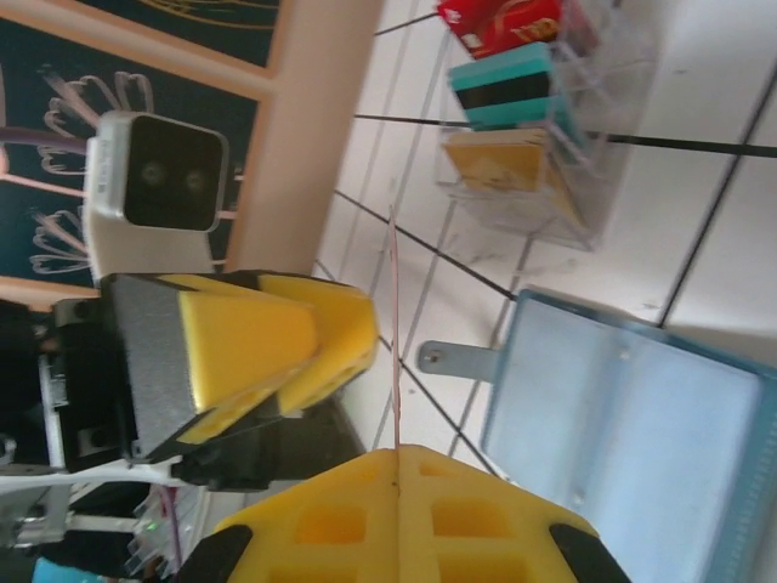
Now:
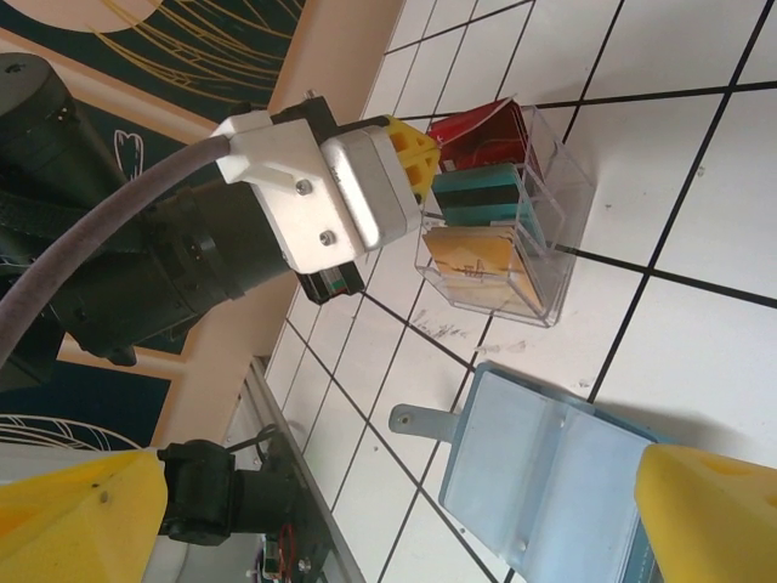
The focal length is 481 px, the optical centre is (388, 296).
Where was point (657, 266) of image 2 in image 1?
[752, 141]
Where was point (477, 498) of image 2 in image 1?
[524, 444]
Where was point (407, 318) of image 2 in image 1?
[437, 246]
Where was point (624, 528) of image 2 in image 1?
[712, 483]
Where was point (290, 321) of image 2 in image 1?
[320, 262]
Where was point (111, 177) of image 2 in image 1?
moved
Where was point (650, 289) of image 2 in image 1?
[742, 175]
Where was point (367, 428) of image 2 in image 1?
[401, 370]
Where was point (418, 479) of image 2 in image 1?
[457, 423]
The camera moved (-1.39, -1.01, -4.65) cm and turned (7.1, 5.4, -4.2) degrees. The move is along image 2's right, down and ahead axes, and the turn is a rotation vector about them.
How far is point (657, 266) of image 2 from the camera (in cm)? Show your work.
In image 1: (752, 141)
Lens distortion: small
With the camera's turn undone = (752, 141) rotated by (-7.1, -5.4, 4.2) degrees = (684, 235)
Shift in y = 235 - 266 = -31 px
Pixels from centre = 235 - 296 = -61 px
Depth = (focal length * move down - pixels from centre * move ahead) / shift = (481 * (-1.01) - (-61) * (-4.65)) / (-31) = (-485.81 - 283.65) / (-31) = -769.46 / (-31) = 24.8 cm
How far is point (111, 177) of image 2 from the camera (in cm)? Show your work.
In image 1: it moved, so can't triangulate
Depth by eye ≈ 18.5 cm
